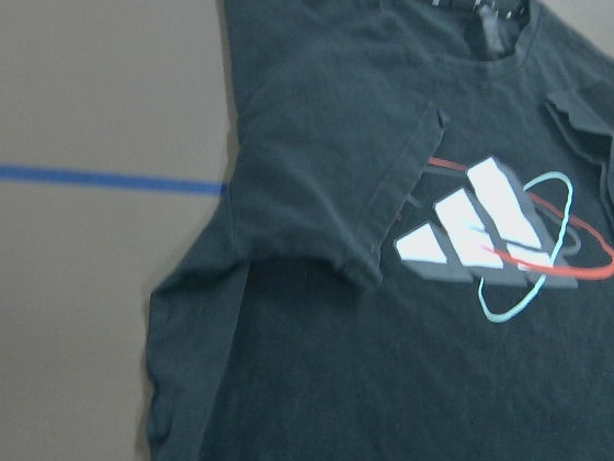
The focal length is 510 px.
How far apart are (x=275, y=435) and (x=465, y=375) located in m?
0.141

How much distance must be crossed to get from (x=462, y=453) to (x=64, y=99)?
0.341 m

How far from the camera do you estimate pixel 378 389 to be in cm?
31.7

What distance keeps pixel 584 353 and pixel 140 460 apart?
33.2 centimetres

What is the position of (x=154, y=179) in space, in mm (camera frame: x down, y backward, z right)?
(-32, -325, -97)

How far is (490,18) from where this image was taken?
1.575 ft

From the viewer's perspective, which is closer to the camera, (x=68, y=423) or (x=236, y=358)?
(x=68, y=423)

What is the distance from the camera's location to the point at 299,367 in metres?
0.303

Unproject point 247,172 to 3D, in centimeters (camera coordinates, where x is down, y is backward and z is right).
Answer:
(-3.8, -34.2, -4.0)

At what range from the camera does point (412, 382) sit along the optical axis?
32.8 cm

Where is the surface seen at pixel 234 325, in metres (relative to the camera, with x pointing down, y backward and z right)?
(0.056, -0.302, -0.043)

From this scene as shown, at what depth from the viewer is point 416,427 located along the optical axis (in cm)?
31.7

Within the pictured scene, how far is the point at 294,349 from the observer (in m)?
0.306

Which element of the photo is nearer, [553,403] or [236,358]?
[236,358]

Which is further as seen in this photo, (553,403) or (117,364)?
(553,403)

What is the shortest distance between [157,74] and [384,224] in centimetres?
19.0

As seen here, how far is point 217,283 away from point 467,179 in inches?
8.99

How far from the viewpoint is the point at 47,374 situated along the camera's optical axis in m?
0.265

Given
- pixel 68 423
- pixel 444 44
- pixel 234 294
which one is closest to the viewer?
pixel 68 423

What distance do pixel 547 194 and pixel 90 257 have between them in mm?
371

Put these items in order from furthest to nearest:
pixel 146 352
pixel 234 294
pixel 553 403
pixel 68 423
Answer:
pixel 553 403 > pixel 234 294 > pixel 146 352 > pixel 68 423

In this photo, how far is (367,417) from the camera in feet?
1.007

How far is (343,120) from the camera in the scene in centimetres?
39.7
